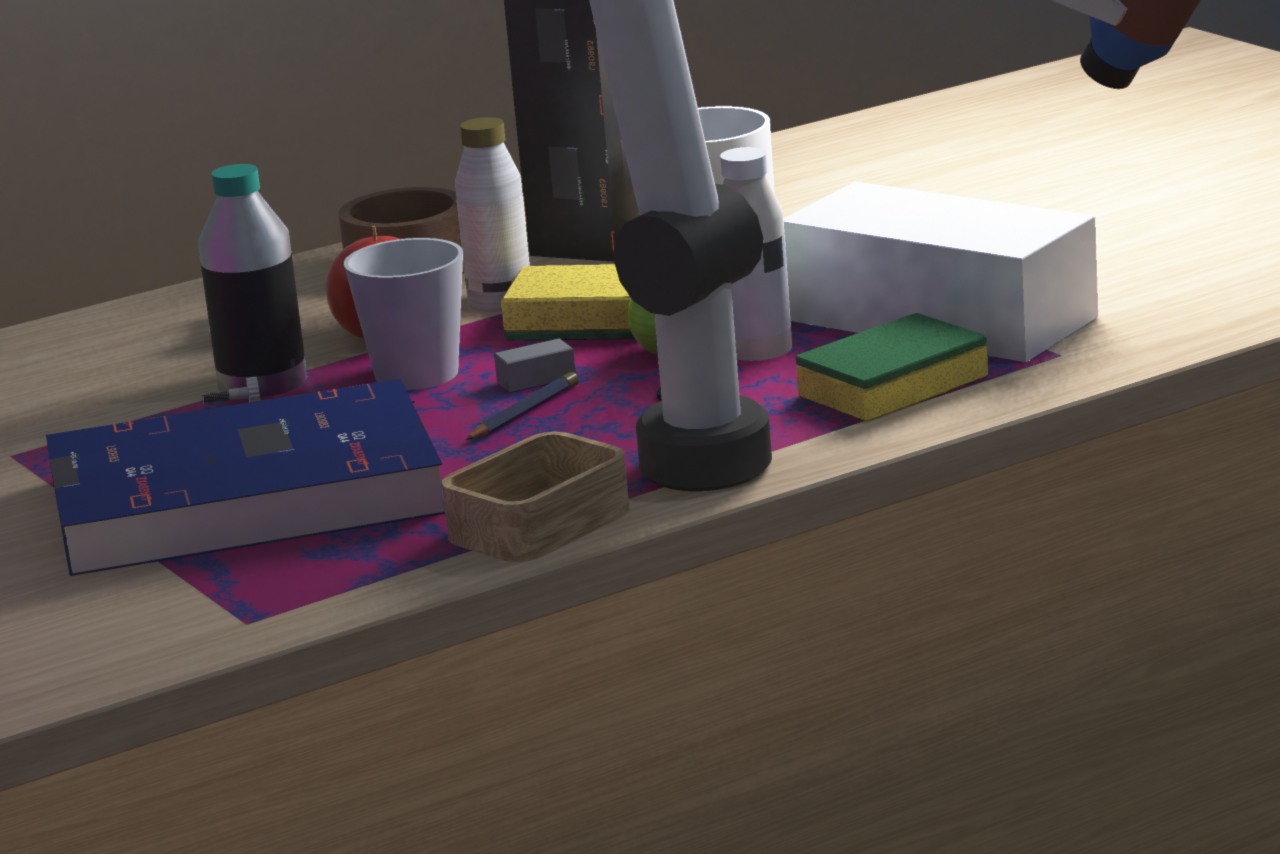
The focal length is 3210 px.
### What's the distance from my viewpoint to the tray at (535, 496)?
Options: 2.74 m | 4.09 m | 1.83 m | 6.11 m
1.83 m

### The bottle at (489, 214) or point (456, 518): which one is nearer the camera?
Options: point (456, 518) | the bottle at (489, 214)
point (456, 518)

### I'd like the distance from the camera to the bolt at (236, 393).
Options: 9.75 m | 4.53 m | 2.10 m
2.10 m

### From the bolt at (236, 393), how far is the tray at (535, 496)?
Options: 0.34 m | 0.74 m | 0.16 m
0.34 m

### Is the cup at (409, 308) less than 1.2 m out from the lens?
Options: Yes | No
No

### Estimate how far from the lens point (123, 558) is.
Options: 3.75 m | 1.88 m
1.88 m

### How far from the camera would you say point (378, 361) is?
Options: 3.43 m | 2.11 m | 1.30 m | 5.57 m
2.11 m

